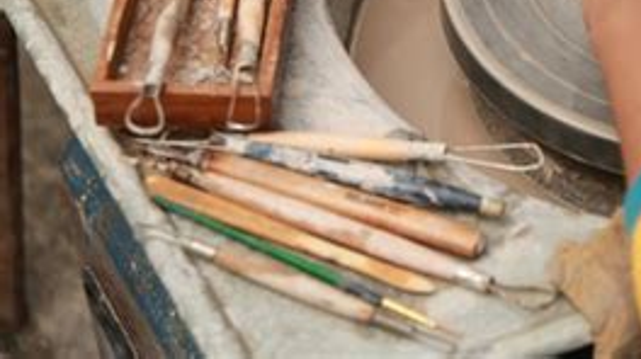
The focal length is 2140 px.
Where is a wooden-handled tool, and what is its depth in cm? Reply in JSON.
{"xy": [336, 229], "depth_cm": 103.7}
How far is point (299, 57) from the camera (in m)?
1.123
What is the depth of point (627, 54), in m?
1.017
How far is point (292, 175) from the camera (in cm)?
105.7
